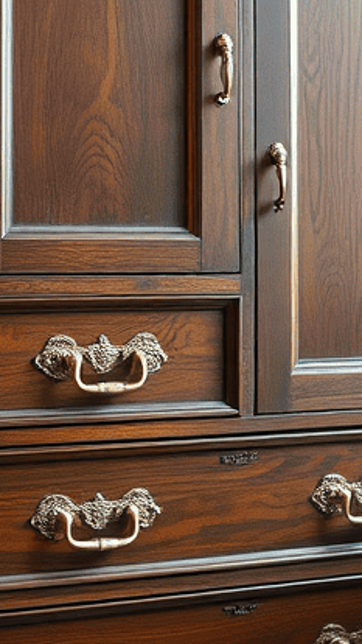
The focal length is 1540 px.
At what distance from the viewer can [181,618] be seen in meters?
2.19

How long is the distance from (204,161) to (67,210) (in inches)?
8.6

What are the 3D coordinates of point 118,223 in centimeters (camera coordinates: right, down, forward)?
(-9, -14, 215)

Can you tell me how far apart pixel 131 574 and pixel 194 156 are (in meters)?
0.60

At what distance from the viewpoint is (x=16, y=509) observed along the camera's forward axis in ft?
6.80

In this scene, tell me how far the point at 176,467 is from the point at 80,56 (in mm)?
588

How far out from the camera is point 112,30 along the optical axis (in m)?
2.14

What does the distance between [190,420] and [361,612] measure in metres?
0.43

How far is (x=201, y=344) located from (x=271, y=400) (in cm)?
14

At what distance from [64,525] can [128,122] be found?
1.86 feet

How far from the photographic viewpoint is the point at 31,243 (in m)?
2.07

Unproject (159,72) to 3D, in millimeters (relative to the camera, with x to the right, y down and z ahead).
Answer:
(-31, -351, 2180)

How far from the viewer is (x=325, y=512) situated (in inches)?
90.4

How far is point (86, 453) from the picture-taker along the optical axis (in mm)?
2111

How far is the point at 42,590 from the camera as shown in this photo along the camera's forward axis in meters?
2.08

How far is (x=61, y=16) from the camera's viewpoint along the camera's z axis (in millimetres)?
2108

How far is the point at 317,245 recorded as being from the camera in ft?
7.54

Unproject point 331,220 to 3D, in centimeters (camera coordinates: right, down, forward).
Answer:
(23, -15, 231)
